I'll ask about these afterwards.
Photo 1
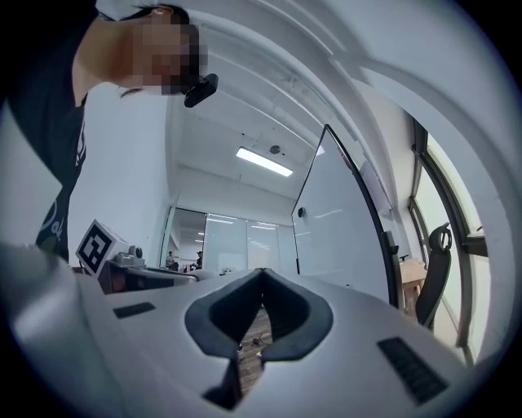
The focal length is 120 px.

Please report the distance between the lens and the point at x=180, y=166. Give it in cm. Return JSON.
{"answer_cm": 280}
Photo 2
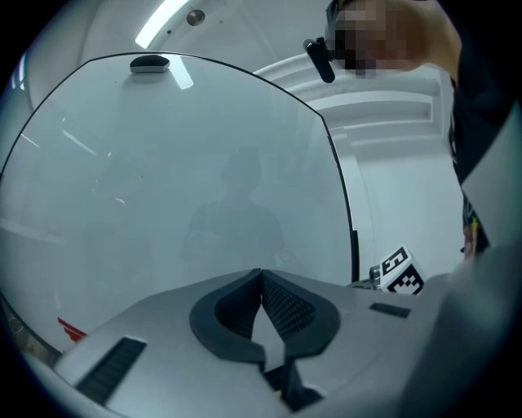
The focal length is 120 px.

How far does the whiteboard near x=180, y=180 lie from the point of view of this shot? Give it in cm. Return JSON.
{"answer_cm": 16}
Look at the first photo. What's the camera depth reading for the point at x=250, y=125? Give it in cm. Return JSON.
{"answer_cm": 206}
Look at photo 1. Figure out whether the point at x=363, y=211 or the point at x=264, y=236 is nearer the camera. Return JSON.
{"answer": "point at x=363, y=211"}
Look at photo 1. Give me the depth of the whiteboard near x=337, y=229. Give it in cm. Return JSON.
{"answer_cm": 55}
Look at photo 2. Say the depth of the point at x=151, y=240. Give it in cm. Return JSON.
{"answer_cm": 13}
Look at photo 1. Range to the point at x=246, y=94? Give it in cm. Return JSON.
{"answer_cm": 62}
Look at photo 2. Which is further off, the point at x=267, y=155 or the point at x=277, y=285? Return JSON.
{"answer": "point at x=267, y=155"}
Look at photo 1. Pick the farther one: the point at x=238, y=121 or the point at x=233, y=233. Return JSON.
{"answer": "point at x=233, y=233"}
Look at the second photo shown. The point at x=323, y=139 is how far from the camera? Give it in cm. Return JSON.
{"answer_cm": 43}
